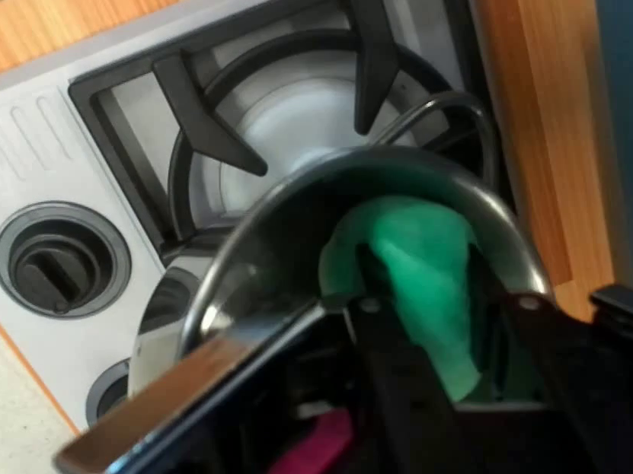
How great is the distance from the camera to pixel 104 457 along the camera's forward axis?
3.24 inches

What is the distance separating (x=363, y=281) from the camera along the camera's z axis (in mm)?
142

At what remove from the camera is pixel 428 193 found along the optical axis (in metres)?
0.154

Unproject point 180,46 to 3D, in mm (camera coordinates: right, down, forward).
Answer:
(-45, -64, 186)

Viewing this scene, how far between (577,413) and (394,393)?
0.027 m

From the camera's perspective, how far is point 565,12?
214mm

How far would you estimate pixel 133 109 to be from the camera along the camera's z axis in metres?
0.202

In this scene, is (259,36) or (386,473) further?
(259,36)

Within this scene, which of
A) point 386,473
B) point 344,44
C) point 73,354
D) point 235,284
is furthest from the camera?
point 73,354

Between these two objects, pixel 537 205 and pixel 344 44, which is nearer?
pixel 344 44

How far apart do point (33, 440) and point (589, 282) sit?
1.099 metres

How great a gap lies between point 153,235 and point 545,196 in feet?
0.562

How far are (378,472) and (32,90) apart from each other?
0.588 ft

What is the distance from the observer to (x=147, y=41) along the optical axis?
0.626 ft

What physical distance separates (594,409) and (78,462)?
0.250 feet

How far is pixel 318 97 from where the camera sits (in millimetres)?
203

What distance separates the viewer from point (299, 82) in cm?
20.1

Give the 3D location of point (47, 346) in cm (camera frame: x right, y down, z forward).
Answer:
(-11.1, 4.5, 23.5)

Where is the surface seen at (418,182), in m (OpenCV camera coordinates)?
(0.028, -0.015, 0.152)

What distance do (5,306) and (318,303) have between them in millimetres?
163

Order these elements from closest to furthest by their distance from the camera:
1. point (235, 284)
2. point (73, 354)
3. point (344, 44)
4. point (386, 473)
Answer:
1. point (386, 473)
2. point (235, 284)
3. point (344, 44)
4. point (73, 354)

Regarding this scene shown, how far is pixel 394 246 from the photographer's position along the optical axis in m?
0.141

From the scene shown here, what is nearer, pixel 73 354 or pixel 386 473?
pixel 386 473
